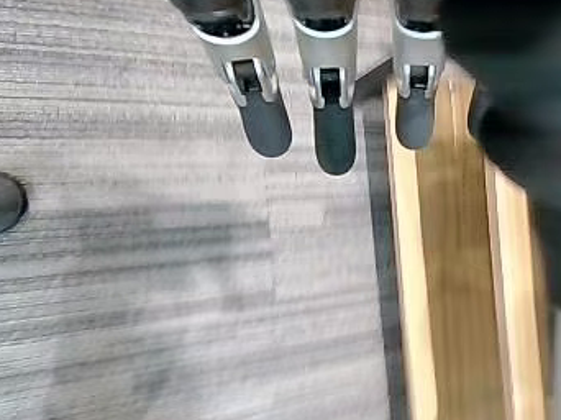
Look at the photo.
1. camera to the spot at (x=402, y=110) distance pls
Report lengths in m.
0.173 metres from the camera.
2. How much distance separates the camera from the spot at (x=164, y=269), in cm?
Looks like 55.3 centimetres.
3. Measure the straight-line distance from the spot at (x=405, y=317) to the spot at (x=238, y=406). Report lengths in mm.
approx 216 millimetres
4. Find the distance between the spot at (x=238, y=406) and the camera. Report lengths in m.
0.571 metres or so.
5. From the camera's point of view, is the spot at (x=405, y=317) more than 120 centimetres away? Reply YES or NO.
NO.
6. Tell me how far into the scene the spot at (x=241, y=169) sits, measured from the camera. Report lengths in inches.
About 22.9 inches.
